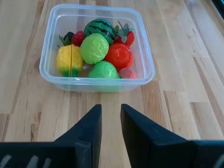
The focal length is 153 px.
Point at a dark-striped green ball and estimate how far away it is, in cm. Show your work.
Position in the image: (99, 25)
Endpoints: (86, 26), (115, 34)
Apparent size = √((115 − 86)² + (34 − 26)²) = 30 px
Real size ≈ 5.7 cm
Depth = focal length × real size ÷ apparent size = 153 × 5.7 ÷ 30 = 29.1 cm
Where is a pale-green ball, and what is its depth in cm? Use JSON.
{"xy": [95, 47], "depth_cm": 24.3}
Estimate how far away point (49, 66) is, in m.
0.23
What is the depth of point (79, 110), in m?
0.26
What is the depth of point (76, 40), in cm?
28.2
